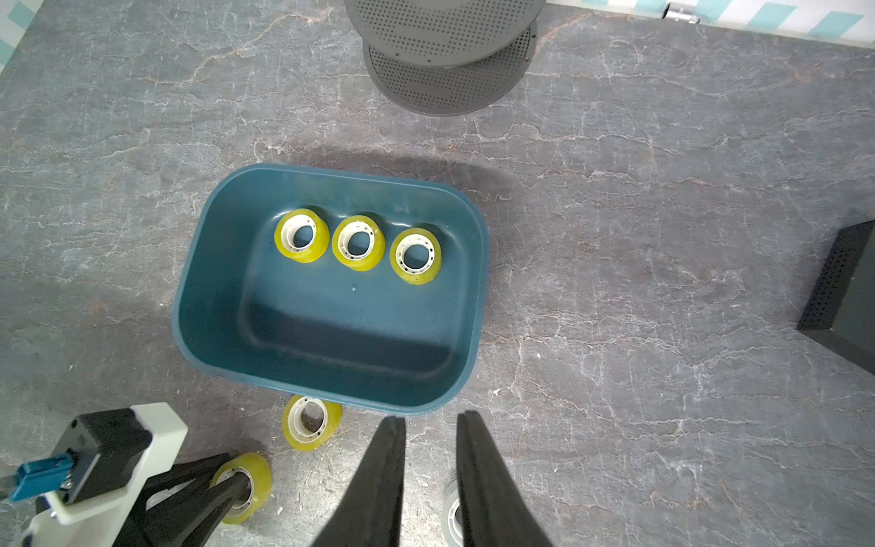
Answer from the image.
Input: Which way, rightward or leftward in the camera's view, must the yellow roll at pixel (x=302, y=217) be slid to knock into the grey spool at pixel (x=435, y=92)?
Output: rightward
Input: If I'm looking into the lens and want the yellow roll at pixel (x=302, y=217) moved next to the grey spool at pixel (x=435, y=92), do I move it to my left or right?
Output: left
